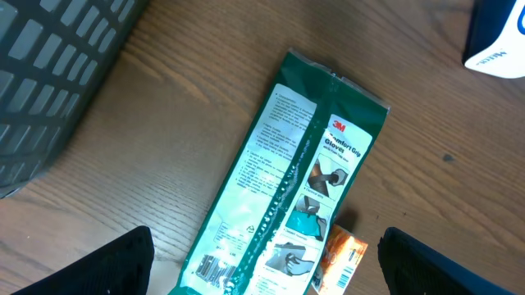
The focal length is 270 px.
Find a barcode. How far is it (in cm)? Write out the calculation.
Position in the image: (216, 270)
Edges: (200, 264), (229, 278)
Span in the image = sqrt((229 - 200)^2 + (278 - 264)^2) = 32 px
Physical span ≈ 3.4 cm
Distance from the camera = focal length * physical span / span in the image = 270 * 3.4 / 32 = 28.7 cm
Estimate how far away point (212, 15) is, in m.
0.321
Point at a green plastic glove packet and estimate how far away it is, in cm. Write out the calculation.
Position in the image: (254, 256)
Edges: (229, 171), (332, 221)
Span in the image = sqrt((332 - 229)^2 + (221 - 171)^2) = 114 px
Physical span ≈ 12.8 cm
Distance from the camera = focal length * physical span / span in the image = 270 * 12.8 / 114 = 30.3 cm
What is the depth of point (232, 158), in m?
0.322
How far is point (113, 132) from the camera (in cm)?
30.6
